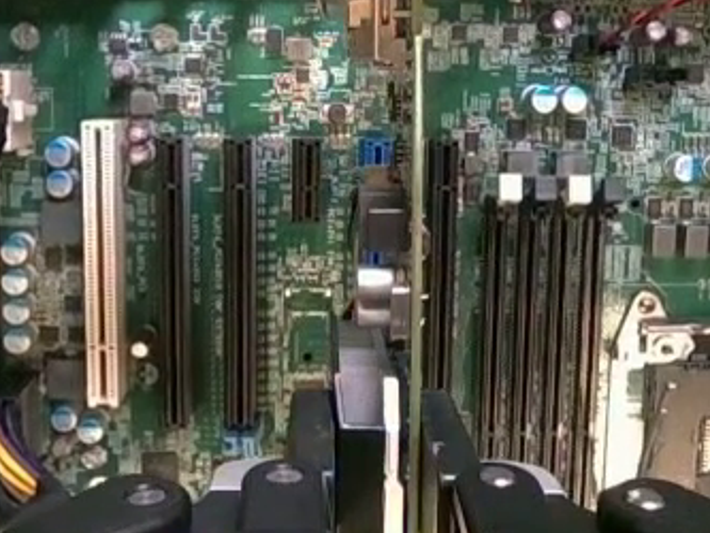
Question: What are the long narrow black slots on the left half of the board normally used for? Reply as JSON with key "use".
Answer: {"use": "plugging in expansion cards"}

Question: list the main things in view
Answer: circuit board, expansion and memory slots, capacitors, gripper fingers, upright card, wires

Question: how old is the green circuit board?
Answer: Can't tell the board's age from a photo.

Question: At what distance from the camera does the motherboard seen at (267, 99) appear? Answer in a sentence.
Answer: The motherboard seen at (267, 99) sits about 0.252 metres away.

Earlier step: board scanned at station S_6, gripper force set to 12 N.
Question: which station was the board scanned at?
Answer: S_6

